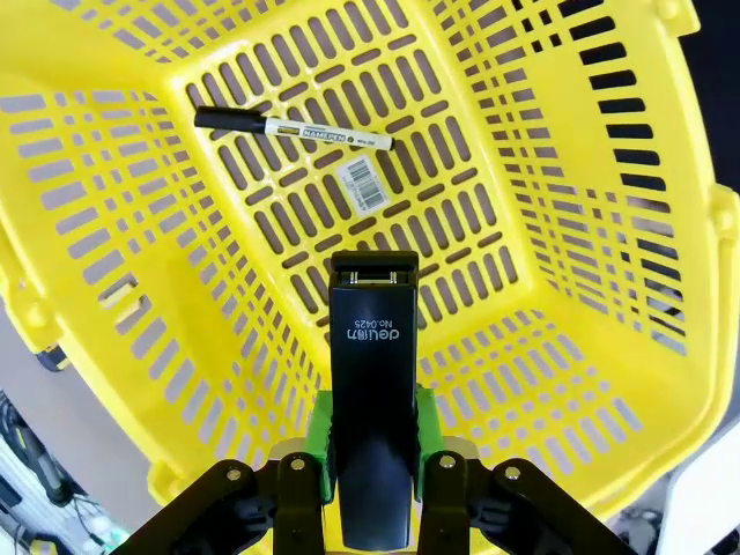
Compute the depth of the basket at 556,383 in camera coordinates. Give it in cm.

25 cm.

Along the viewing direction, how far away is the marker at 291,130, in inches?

10 in.

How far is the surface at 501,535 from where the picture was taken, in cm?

9 cm.

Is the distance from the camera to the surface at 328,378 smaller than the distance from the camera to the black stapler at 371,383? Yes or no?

No.

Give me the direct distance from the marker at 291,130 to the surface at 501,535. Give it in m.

0.25 m.

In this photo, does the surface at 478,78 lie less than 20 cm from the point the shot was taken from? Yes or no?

No.

